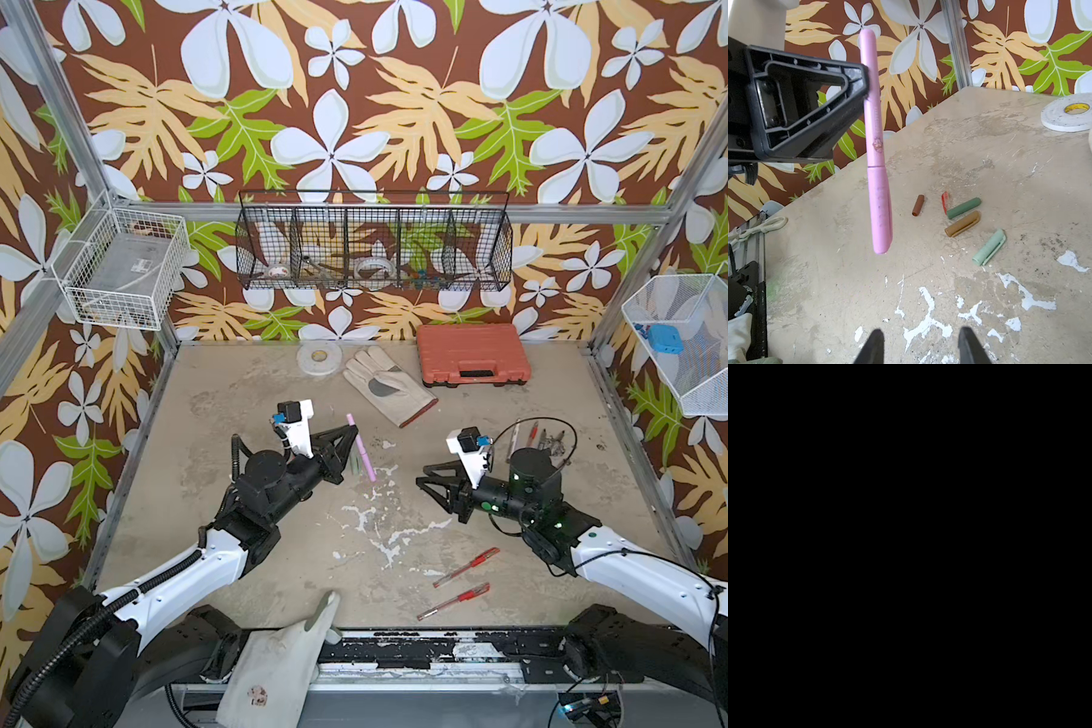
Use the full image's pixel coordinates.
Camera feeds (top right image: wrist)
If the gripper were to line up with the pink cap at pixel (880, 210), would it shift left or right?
left
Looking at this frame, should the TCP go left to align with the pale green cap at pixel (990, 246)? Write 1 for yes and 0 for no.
0
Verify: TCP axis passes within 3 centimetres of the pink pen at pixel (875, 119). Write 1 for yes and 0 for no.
0
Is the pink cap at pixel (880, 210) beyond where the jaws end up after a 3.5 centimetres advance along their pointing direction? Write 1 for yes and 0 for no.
1
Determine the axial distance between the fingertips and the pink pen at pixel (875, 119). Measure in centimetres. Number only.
9.9
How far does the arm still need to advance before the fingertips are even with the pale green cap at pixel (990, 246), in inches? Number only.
7.7
